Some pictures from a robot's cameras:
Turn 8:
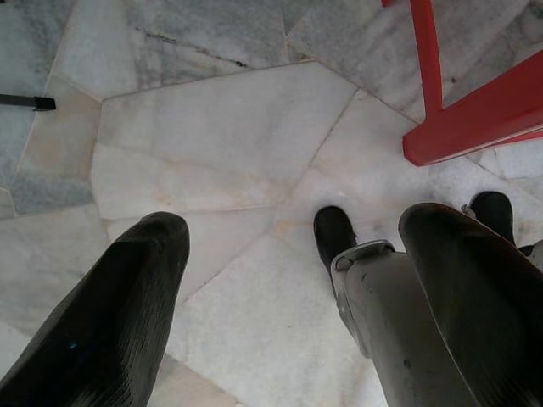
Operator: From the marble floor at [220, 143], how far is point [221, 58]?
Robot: approx 15.4 cm
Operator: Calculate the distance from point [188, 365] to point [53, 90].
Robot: I'd say 59.2 cm.
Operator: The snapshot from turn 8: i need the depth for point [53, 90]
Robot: Approximately 65.1 cm.
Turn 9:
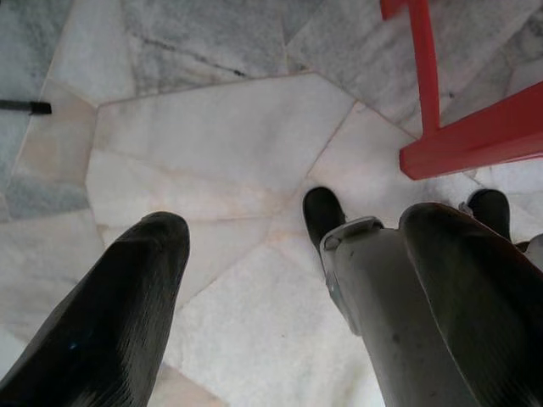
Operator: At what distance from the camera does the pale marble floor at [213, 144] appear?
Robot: 63.2 cm.
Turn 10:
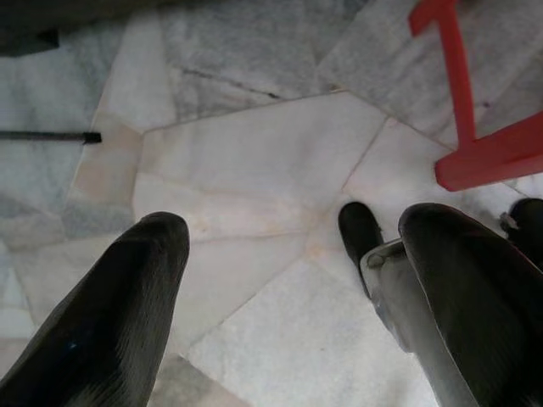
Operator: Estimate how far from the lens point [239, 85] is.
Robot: Around 65.3 cm.
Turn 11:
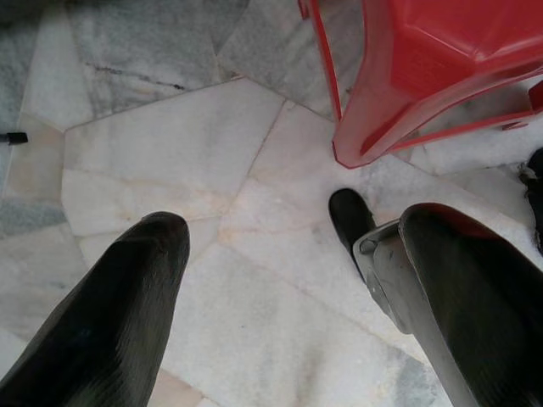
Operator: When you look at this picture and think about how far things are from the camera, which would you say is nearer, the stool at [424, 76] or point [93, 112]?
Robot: The closer one is the stool at [424, 76].
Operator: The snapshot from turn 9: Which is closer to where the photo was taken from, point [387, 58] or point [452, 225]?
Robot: Point [452, 225], it seems.
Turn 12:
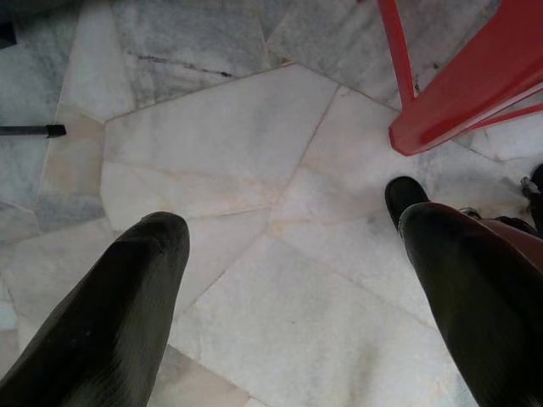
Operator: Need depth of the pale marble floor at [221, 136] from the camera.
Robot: Estimated at 66.2 cm.
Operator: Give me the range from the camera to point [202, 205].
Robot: It's roughly 68.1 cm from the lens.
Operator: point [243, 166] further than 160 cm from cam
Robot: no
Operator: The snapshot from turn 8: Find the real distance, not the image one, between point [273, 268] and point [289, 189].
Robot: About 15.1 cm, straight-line.
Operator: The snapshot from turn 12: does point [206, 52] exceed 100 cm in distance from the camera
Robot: no
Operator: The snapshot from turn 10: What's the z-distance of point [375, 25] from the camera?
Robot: 61.1 cm, roughly.
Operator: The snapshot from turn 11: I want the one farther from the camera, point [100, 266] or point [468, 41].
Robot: It's point [468, 41].
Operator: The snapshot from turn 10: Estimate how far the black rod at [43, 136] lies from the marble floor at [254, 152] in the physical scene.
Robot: Around 39.2 cm, point to point.
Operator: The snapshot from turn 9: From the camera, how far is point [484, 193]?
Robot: The depth is 60.6 cm.
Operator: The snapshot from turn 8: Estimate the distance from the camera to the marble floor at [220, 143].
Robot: Around 63.6 cm.
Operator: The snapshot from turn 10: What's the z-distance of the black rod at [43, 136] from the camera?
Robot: That's 62.9 cm.
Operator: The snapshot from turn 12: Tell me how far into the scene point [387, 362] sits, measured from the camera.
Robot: Its depth is about 64.7 cm.
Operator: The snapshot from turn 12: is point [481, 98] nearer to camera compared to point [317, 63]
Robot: yes
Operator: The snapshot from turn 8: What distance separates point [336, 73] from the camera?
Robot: Approximately 61.3 cm.
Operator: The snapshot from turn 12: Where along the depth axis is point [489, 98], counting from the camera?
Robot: Around 31.5 cm.
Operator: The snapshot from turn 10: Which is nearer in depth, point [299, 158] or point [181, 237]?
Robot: The nearer one is point [181, 237].
